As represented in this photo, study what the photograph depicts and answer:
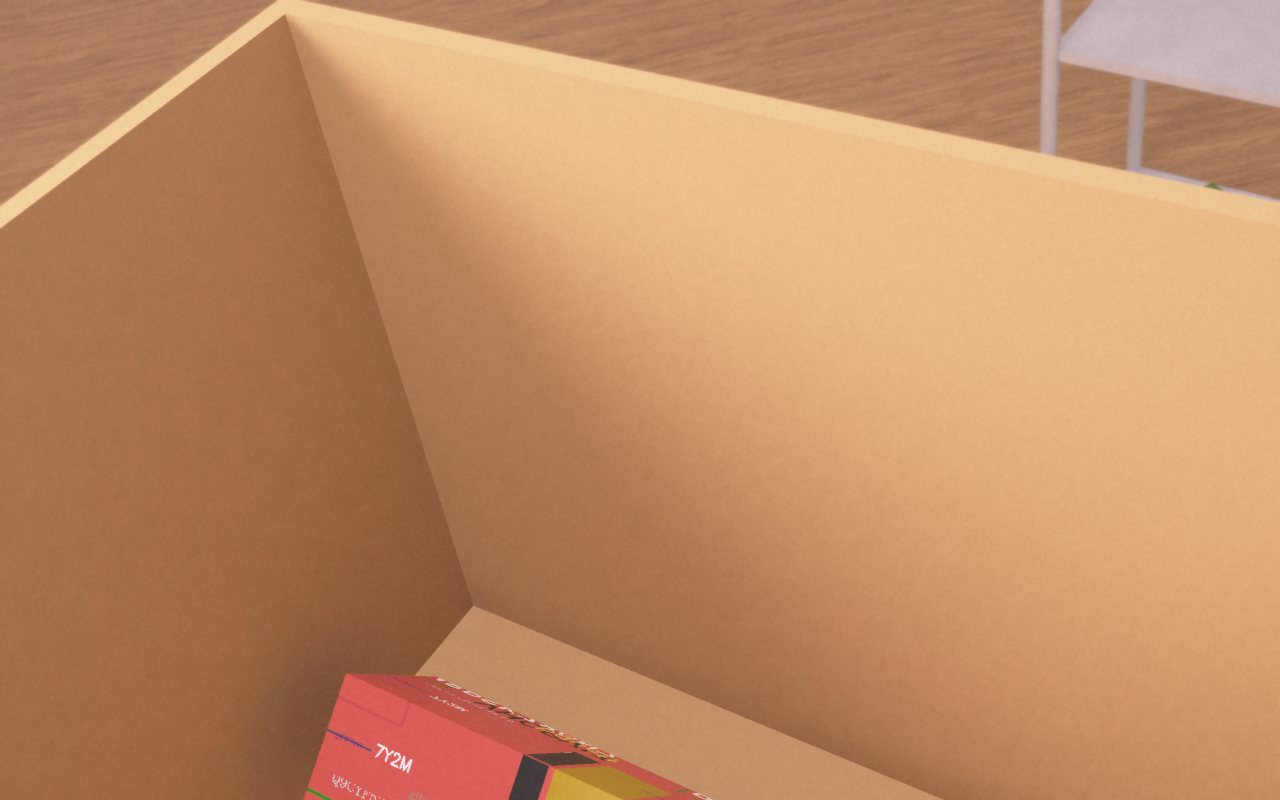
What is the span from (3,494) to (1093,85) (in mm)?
2008

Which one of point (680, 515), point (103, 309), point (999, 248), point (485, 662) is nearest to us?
point (999, 248)

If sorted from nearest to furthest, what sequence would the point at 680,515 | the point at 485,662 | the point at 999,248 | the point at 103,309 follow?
the point at 999,248, the point at 103,309, the point at 680,515, the point at 485,662

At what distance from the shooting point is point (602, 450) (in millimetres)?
441

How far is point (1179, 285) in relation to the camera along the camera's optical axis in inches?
11.97

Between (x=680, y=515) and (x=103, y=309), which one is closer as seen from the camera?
(x=103, y=309)

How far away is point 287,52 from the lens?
39.8cm

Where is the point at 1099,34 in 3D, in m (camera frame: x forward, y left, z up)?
(1.685, -0.469, 0.373)

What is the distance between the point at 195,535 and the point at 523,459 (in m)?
0.09

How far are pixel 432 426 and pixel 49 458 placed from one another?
0.13 meters

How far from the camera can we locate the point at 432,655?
1.723 ft

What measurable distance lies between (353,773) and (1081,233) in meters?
0.24

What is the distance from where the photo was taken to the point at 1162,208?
0.969 ft

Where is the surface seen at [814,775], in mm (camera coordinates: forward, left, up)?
(472, -50, -107)

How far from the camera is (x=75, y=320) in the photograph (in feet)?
1.20

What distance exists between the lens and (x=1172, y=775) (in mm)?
398

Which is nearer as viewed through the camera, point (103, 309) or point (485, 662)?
point (103, 309)

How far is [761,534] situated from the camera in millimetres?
426

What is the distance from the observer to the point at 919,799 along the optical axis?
46.1 cm

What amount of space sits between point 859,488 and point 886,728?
3.66 inches

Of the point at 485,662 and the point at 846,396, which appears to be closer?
the point at 846,396

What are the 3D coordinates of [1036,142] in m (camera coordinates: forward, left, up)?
(2.102, -0.504, 0.328)
